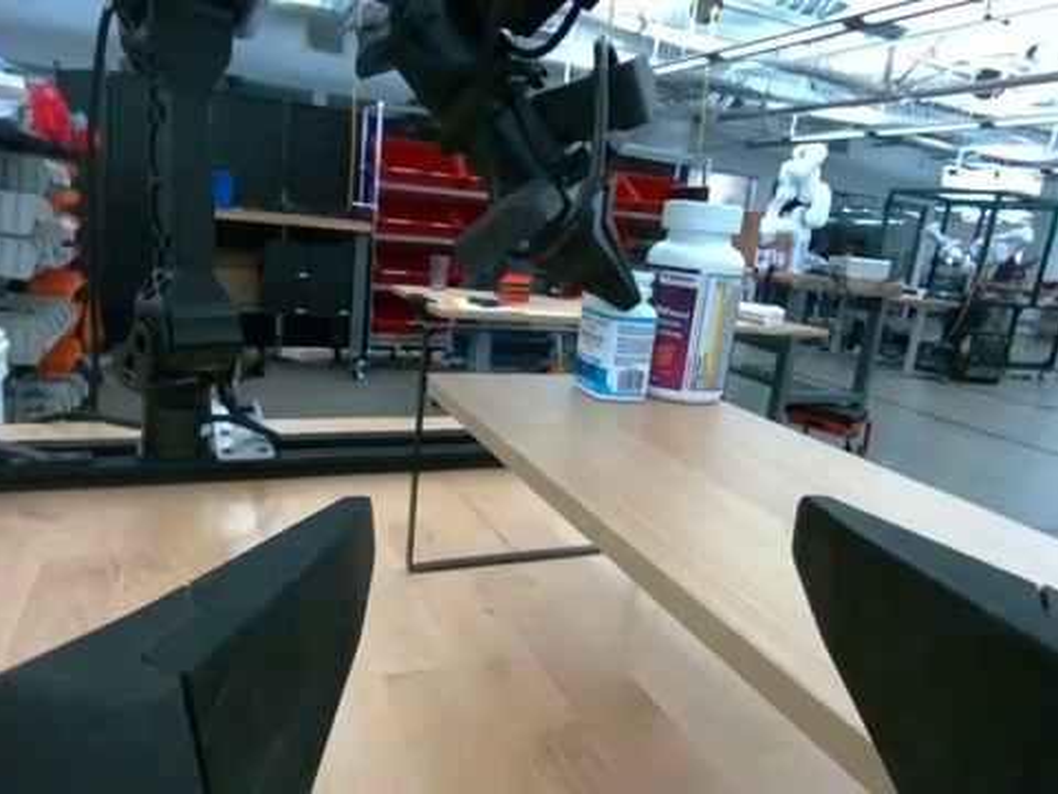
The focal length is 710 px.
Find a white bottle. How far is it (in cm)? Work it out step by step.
Pixel: (616, 331)
Edge pixels: (581, 330), (653, 339)
Size in the image = √((653 - 581)² + (339 - 330)²) = 73 px
Physical size ≈ 4.5 cm
Depth = focal length × physical size / size in the image = 710 × 4.5 / 73 = 43.8 cm
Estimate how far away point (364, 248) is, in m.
3.620
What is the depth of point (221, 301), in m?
0.606
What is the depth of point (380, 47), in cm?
39.8
